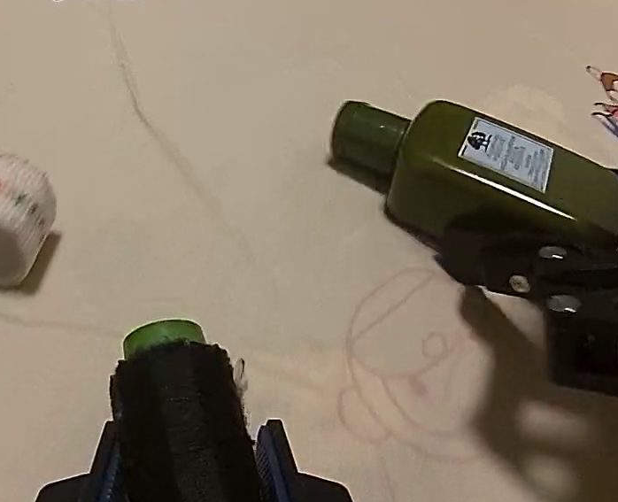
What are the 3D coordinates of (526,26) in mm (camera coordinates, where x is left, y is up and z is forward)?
(-164, 163, 353)

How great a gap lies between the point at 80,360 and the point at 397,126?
0.132 metres

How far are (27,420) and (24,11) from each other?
259mm

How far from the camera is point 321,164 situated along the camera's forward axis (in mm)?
202

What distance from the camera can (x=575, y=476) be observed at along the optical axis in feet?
0.442

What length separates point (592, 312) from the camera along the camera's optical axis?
0.106 metres

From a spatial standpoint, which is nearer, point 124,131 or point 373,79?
point 124,131

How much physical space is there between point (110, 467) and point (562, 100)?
29.6 centimetres

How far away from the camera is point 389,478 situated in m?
0.127

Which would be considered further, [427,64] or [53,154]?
[427,64]

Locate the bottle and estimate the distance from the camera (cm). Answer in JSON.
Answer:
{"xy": [487, 168], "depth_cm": 16.9}

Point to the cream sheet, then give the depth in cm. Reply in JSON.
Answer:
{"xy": [195, 84], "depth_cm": 22.7}

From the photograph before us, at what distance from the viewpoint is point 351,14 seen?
30.2 cm

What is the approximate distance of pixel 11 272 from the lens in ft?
0.454

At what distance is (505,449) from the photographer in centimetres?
13.8

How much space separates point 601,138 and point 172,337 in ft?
0.848

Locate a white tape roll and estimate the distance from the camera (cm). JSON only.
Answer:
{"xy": [0, 219], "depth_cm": 12.7}

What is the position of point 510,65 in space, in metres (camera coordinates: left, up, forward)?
(-0.124, 0.110, 0.298)

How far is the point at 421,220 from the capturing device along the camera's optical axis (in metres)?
0.180

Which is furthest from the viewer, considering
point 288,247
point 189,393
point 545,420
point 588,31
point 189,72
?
point 588,31

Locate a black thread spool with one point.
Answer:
(189,453)
